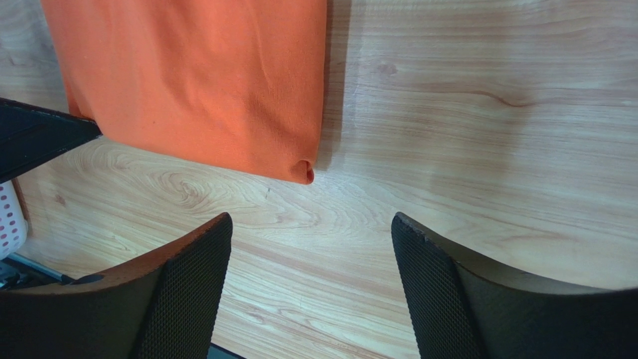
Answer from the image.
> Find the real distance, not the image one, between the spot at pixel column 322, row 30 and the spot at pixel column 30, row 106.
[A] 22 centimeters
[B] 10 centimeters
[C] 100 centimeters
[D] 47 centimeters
[A] 22 centimeters
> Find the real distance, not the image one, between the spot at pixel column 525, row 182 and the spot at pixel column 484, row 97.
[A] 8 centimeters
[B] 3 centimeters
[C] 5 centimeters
[C] 5 centimeters
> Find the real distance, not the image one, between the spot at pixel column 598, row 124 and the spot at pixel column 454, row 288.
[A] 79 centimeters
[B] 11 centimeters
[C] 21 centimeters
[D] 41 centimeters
[B] 11 centimeters
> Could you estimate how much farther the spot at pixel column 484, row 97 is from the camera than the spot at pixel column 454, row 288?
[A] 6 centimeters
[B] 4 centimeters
[A] 6 centimeters
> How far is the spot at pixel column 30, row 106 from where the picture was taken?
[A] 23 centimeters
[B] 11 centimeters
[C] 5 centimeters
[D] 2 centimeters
[A] 23 centimeters
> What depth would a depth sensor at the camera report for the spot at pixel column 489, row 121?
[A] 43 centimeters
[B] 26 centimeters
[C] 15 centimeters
[C] 15 centimeters
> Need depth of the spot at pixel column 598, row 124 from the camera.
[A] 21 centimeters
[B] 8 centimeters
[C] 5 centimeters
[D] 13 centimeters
[D] 13 centimeters
